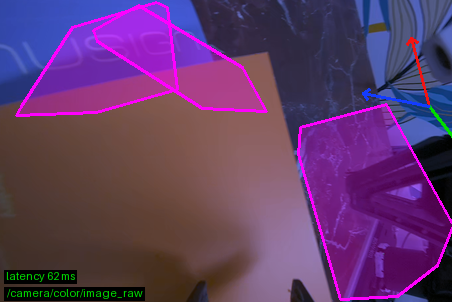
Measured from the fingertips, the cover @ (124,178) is 6.9 cm away.
